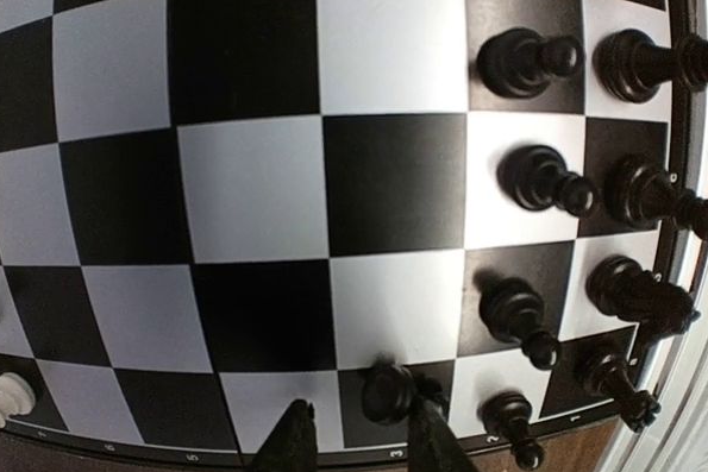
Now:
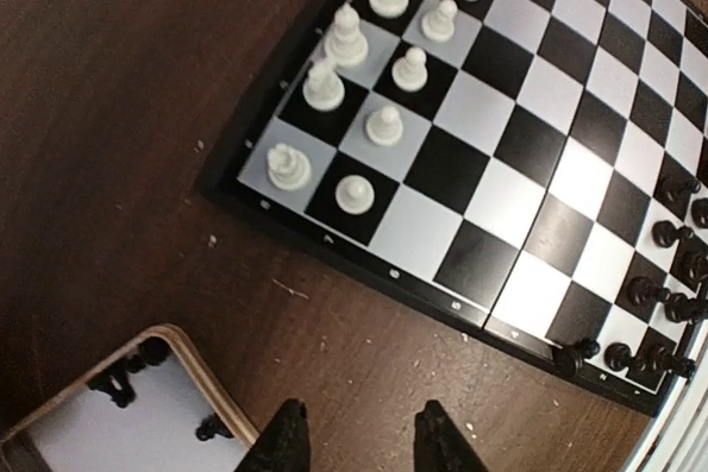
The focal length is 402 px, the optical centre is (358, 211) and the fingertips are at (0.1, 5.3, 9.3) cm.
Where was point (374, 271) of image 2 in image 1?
[94, 451]
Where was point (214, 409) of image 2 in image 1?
out of view
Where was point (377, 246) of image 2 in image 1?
[75, 428]
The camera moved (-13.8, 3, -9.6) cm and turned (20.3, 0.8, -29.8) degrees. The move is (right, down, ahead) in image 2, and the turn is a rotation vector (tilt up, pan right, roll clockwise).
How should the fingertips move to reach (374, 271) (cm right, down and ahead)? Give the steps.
Same point in image 1: (94, 451)
Lens distortion: too large to triangulate
Estimated depth ~ 17.0 cm
Right of the camera = (x - centre x) * depth / focal length = (374 - 358) * 17.0 / 402 = 0.7 cm
Down from the camera = (y - centre y) * depth / focal length = (271 - 211) * 17.0 / 402 = 2.5 cm
Offset = (right, down, depth) - fingertips = (0.7, 2.5, 17.0) - (0.1, 5.3, 9.3) = (0.6, -2.8, 7.7) cm
Is that point where the fingertips would close? no
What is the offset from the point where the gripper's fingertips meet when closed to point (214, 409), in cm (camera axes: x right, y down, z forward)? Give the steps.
Same point in image 1: out of view, so can't triangulate
Estimated depth ~ 16.2 cm
Right of the camera ~ -6.7 cm
Down from the camera ~ 9.2 cm
Offset = (right, down, depth) - fingertips = (-6.7, 9.2, 16.2) - (0.1, 5.3, 9.3) = (-6.8, 3.9, 6.9) cm
Is that point where the fingertips would close? no
